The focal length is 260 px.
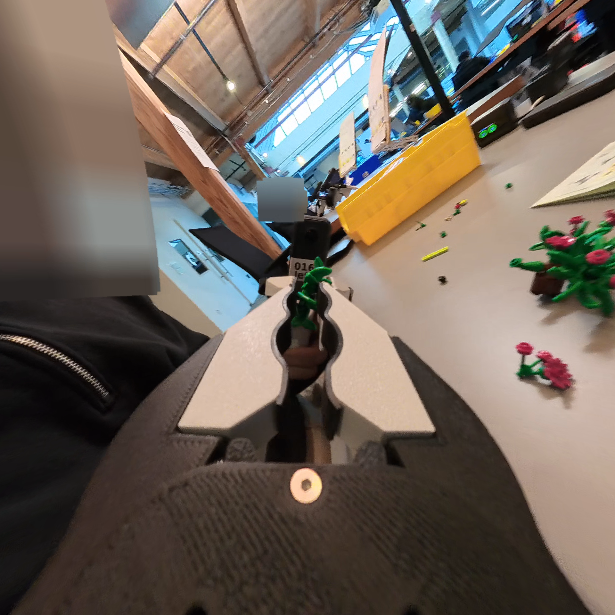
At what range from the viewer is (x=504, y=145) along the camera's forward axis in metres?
0.51

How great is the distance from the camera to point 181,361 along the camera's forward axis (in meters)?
0.30

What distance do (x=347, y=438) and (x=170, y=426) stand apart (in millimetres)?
48

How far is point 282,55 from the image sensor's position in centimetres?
488.9

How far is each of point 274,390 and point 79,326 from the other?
0.25 m

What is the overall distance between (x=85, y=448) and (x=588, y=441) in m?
0.28

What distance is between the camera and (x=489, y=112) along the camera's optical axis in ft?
1.84

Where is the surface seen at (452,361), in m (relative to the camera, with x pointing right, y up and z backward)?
(0.105, -0.039, -0.187)

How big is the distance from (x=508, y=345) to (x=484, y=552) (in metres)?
0.16

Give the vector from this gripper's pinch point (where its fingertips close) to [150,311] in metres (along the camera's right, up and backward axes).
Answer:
(-0.196, -0.019, -0.170)

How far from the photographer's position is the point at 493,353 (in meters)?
0.17

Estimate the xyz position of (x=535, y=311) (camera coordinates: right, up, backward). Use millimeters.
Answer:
(155, -3, -175)

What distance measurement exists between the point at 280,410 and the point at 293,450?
0.601ft

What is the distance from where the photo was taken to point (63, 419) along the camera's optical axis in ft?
0.58

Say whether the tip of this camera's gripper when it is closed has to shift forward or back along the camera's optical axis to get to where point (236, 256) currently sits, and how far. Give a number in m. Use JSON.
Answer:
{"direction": "forward", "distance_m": 1.138}

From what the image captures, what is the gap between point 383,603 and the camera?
3.7cm

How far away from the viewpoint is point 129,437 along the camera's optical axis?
62mm

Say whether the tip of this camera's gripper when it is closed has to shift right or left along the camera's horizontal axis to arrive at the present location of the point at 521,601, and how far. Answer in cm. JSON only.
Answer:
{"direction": "right", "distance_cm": 3.1}

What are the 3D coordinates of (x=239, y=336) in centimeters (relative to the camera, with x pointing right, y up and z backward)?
(-2.5, -1.0, -9.3)

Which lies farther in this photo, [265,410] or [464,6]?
[464,6]

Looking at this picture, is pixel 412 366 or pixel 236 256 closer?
pixel 412 366

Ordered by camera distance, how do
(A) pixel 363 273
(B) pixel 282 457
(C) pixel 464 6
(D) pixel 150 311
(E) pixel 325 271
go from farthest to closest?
1. (C) pixel 464 6
2. (A) pixel 363 273
3. (D) pixel 150 311
4. (B) pixel 282 457
5. (E) pixel 325 271

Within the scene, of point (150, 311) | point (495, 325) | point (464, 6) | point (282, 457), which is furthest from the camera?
point (464, 6)

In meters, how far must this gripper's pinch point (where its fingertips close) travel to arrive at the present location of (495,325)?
0.14

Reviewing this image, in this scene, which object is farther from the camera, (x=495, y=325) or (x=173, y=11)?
(x=173, y=11)

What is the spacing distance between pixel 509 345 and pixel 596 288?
5.2 cm

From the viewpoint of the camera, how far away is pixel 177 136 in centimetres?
176.7
